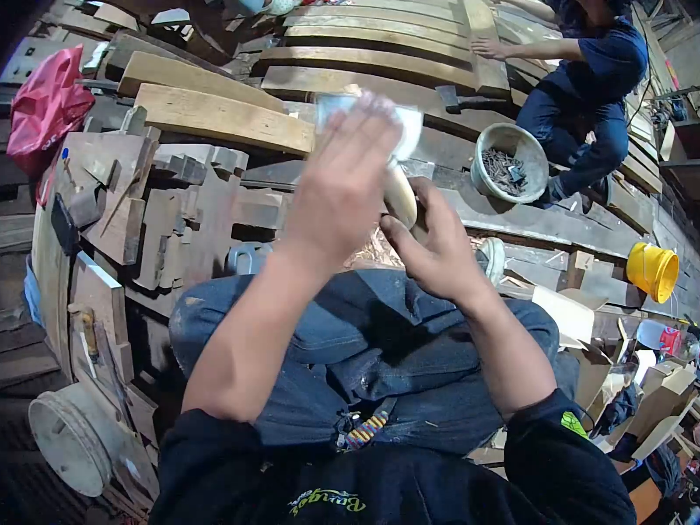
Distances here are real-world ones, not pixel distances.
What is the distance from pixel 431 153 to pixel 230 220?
75.6 cm

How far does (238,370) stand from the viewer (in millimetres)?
228

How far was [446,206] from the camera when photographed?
0.751 ft

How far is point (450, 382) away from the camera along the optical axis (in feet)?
1.202

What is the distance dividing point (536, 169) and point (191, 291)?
3.377ft

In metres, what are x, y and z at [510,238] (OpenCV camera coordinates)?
(0.615, -0.097, 0.906)

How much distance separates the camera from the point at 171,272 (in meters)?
0.522

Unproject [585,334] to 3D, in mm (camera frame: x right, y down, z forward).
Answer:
(587, 180, 463)

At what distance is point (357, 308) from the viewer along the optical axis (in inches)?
15.94

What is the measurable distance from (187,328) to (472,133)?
1.038 metres

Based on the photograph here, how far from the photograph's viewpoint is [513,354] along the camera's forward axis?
0.239m

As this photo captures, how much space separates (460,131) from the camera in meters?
0.852

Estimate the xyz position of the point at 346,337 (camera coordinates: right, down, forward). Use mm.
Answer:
(-6, 108, 382)

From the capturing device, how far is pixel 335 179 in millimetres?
194

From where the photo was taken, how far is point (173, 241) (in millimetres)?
499
